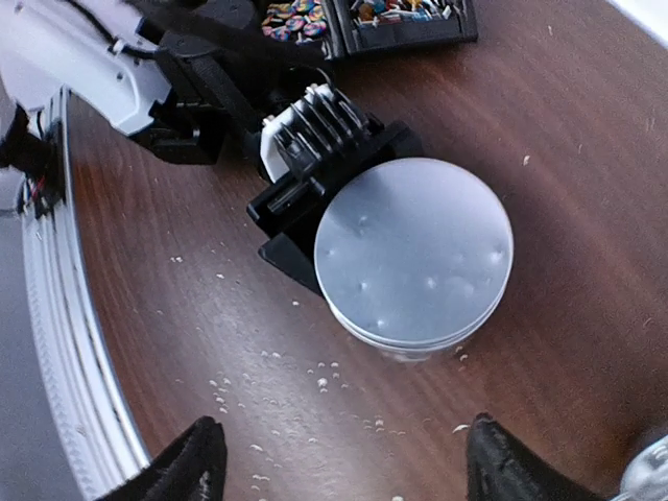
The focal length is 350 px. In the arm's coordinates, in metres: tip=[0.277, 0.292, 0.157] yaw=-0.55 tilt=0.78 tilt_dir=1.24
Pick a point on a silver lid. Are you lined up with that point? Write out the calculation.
Silver lid: pixel (413, 240)
Where the gripper would land if lowered straight down: (391, 398)
Offset right in the image ≈ 0.023 m
Offset up in the image ≈ 0.070 m
Image right, in the arm's axes = (cos(yaw), sin(yaw)) = (cos(-0.55), sin(-0.55)) = (0.853, -0.523)
Image up, in the arm's axes = (-sin(yaw), cos(yaw)) = (0.523, 0.853)
Move = offset right * image right + offset up * image up = 0.023 * (0.853, -0.523) + 0.070 * (0.523, 0.853) = (0.056, 0.048) m
Goal = tip + move = (0.277, 0.292) + (0.056, 0.048) = (0.333, 0.340) m
Length of the move = sqrt(0.056^2 + 0.048^2) = 0.074 m
Lined up (within 0.02 m)? 0.074 >= 0.02, so no
